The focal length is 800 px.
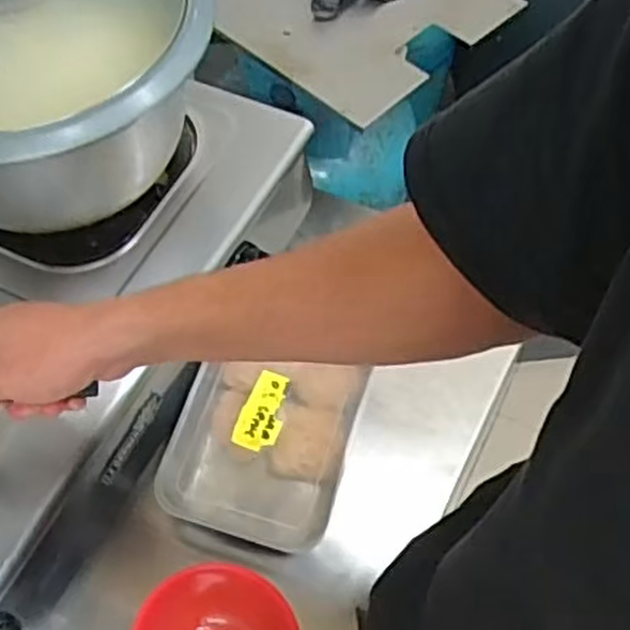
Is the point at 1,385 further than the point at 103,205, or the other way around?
the point at 103,205

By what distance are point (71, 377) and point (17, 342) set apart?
38 mm

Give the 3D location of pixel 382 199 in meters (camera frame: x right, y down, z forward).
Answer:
(0.083, -0.145, 1.050)

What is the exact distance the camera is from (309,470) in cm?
69.8

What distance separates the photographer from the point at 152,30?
682 millimetres

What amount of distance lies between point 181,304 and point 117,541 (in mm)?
335

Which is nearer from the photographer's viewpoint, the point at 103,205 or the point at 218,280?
the point at 218,280

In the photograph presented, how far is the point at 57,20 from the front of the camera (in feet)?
2.033

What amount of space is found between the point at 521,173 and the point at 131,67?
16.51 inches

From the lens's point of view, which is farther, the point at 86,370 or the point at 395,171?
the point at 395,171

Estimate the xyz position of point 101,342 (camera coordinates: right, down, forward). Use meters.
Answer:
(-0.125, 0.016, 0.456)

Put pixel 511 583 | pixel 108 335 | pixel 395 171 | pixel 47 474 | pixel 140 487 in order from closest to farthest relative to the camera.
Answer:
1. pixel 511 583
2. pixel 108 335
3. pixel 47 474
4. pixel 140 487
5. pixel 395 171

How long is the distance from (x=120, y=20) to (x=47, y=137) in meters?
0.164

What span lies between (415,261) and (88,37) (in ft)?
1.184

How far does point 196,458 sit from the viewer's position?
2.275ft

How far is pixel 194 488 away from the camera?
26.68 inches

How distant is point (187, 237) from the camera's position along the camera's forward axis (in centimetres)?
99.4

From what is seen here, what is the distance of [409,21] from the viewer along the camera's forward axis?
902 millimetres

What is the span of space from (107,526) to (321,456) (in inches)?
7.93

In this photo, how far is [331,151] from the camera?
39.45 inches

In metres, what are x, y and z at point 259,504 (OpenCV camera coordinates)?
(-0.049, 0.167, 0.691)

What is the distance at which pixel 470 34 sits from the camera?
2.967 feet

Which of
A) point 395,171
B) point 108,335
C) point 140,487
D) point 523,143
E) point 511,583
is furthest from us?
point 395,171
